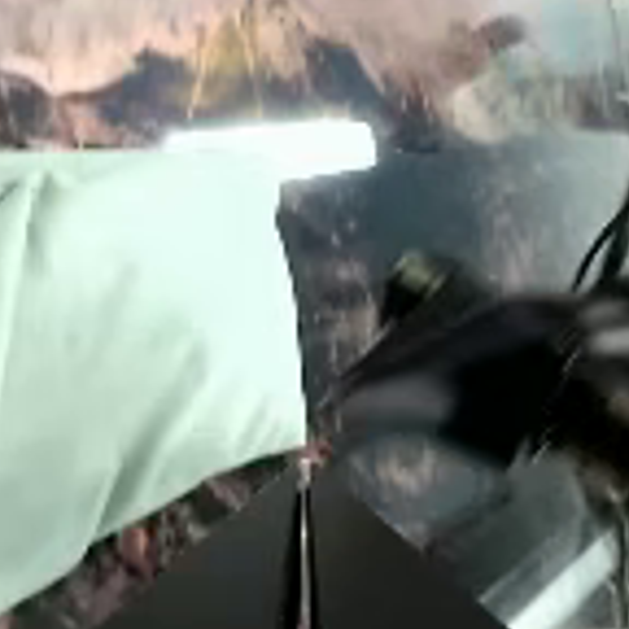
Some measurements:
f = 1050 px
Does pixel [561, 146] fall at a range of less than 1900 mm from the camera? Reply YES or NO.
YES
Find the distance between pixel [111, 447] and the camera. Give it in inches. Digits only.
19.9
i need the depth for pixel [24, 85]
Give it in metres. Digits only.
0.532
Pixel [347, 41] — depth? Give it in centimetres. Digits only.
75.8
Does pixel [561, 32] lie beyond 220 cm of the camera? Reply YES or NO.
NO
